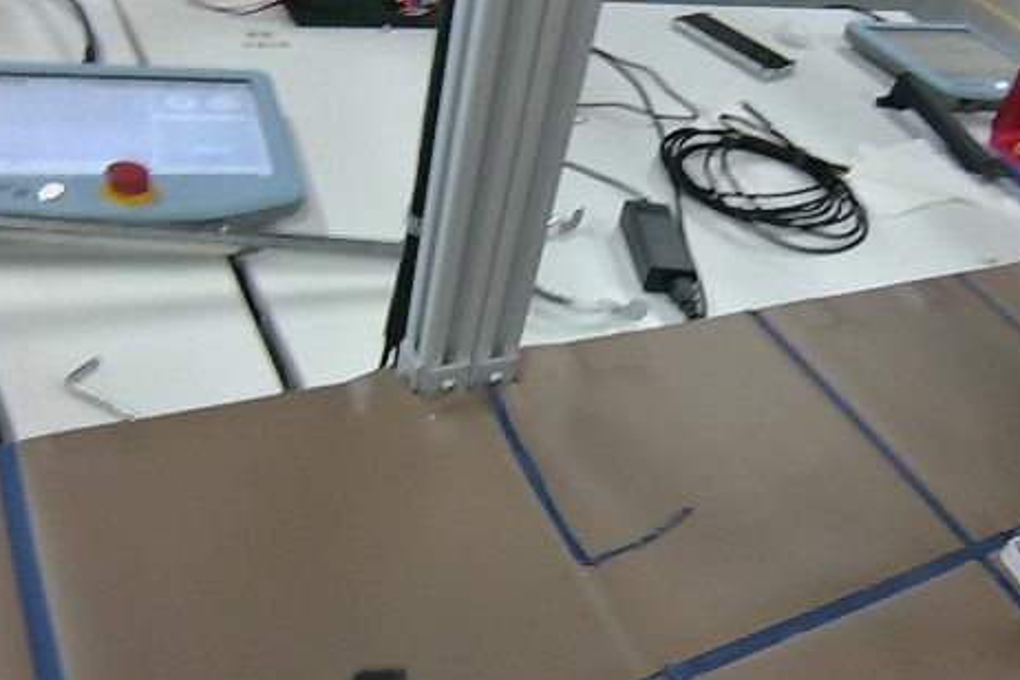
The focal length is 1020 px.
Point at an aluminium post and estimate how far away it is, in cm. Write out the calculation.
Location: (504, 73)
Opposite edges: (446, 70), (577, 98)
Size in pixels = sqrt((577 - 446)^2 + (98 - 70)^2) = 134 px
Actual size: about 6.6 cm
Distance = focal length * actual size / size in pixels = 1020 * 6.6 / 134 = 50.2 cm
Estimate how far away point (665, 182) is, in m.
1.041
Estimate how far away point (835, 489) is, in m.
0.644
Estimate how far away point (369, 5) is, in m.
1.130
